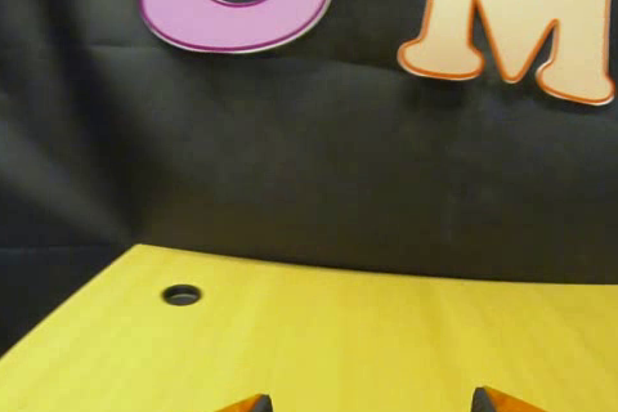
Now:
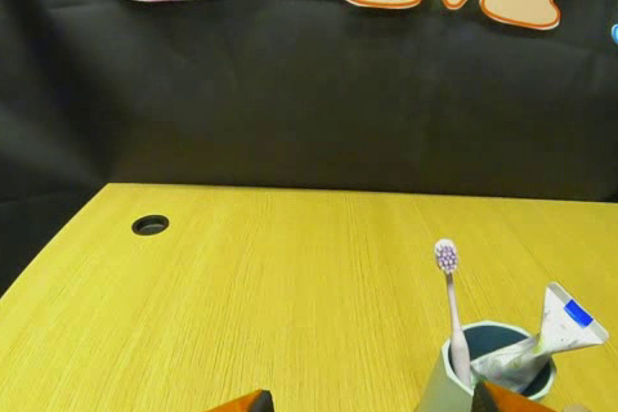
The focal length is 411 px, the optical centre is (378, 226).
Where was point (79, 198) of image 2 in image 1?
[106, 256]
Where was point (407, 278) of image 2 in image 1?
[461, 368]
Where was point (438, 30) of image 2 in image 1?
[494, 104]
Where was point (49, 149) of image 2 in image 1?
[79, 199]
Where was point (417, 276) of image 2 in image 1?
[472, 366]
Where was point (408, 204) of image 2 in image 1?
[456, 287]
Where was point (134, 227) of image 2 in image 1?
[164, 294]
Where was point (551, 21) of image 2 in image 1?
[605, 96]
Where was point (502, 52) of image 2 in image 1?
[556, 129]
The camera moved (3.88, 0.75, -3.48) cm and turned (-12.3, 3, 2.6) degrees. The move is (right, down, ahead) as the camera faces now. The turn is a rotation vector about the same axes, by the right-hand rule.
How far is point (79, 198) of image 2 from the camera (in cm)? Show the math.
Same point in image 1: (106, 256)
Lens distortion: too large to triangulate
Estimated depth ~ 56.2 cm
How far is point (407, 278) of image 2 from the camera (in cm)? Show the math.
Same point in image 1: (461, 368)
Lens distortion: too large to triangulate
Estimated depth ~ 48.0 cm
